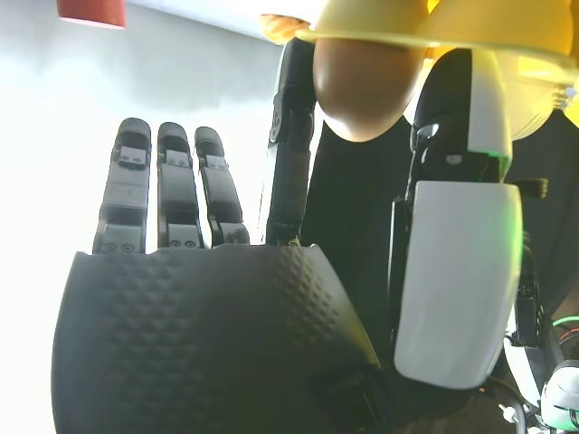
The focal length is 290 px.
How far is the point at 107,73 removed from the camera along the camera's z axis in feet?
0.84

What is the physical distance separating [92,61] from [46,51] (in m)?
0.03

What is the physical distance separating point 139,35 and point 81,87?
0.07m

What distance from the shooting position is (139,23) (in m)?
0.26

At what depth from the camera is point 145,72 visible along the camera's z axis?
27.6 centimetres

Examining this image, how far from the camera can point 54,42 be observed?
22.2cm

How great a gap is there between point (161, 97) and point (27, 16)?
0.11 meters

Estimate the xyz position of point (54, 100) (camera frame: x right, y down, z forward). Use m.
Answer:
(-0.205, -0.107, 0.237)

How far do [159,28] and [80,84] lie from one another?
93mm

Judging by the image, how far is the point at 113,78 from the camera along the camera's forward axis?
0.851ft

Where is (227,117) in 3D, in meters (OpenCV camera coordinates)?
(-0.080, -0.133, 0.353)

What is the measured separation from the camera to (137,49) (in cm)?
26.4

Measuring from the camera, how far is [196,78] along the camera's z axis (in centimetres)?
31.3

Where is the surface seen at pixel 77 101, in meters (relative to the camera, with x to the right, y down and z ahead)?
(-0.193, -0.111, 0.248)

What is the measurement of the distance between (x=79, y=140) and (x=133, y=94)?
67 millimetres

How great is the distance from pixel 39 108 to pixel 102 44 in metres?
0.08

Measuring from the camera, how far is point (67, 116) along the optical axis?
0.809 feet

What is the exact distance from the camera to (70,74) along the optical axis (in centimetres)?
23.7
